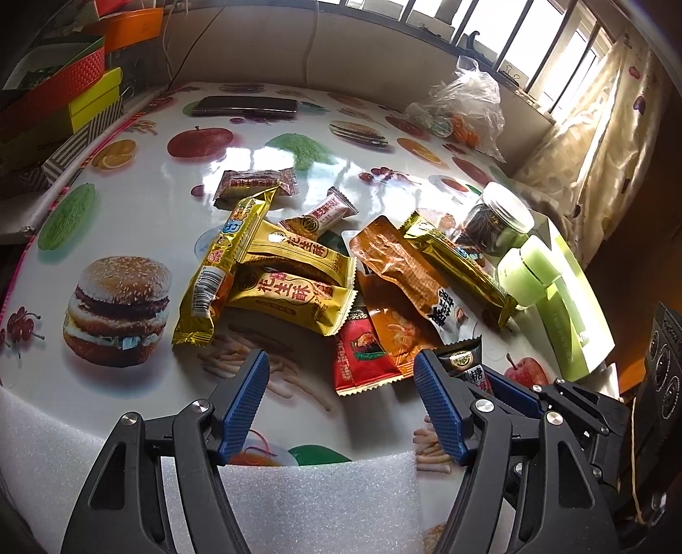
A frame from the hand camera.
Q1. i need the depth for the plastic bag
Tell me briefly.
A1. Approximately 41.1 centimeters.

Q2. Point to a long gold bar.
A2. (x=460, y=265)

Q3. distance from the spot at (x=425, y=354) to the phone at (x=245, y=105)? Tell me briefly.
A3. Approximately 40.1 centimeters.

